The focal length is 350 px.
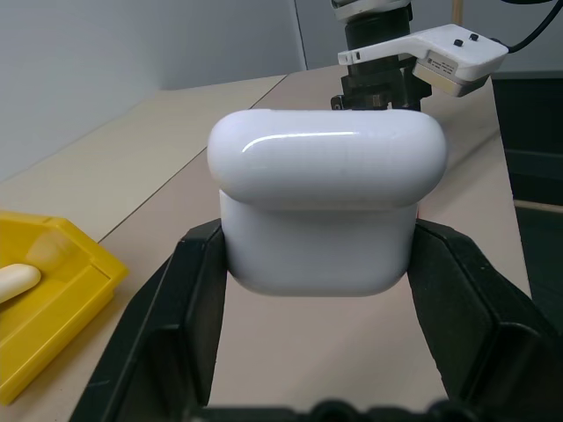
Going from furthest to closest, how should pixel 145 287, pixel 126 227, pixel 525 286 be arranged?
pixel 126 227 > pixel 525 286 > pixel 145 287

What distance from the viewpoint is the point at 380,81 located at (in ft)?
0.843

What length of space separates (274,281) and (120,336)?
0.040 metres

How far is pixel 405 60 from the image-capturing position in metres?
0.242

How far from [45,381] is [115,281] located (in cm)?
7.5

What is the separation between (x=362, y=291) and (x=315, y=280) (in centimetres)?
1.3

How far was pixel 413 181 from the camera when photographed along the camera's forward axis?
2.73 inches

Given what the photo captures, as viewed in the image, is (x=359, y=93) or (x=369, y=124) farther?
(x=359, y=93)

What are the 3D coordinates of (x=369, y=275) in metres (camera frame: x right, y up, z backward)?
(0.023, -0.016, -0.089)

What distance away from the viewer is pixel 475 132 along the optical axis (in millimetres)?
347

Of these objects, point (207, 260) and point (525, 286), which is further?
point (525, 286)

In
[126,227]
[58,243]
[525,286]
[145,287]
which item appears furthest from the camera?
[126,227]

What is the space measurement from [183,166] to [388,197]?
432 millimetres

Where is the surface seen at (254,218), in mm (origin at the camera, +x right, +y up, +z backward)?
(-6, -1, -84)

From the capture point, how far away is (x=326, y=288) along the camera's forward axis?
0.092 m

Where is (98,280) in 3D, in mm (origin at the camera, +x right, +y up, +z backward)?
(-132, -49, -250)

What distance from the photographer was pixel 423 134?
69 mm

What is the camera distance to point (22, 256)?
319 millimetres

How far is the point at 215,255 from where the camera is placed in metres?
0.084

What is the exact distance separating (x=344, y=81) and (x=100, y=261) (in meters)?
0.236

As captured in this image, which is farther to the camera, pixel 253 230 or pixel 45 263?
pixel 45 263

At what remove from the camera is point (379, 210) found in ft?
0.256

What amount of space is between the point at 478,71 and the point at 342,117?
0.618ft
